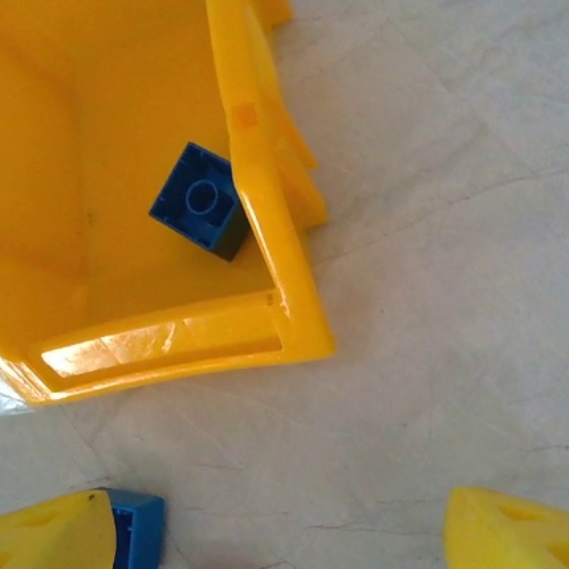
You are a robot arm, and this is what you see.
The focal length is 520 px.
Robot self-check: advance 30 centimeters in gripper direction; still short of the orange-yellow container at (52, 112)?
no
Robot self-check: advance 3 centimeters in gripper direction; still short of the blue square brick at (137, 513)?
yes
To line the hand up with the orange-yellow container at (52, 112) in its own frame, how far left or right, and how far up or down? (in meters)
0.097 meters to the left and 0.054 meters up
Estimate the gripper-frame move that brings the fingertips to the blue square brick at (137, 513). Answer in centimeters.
5.0 centimeters to the left, 7.5 centimeters down and 7.1 centimeters forward
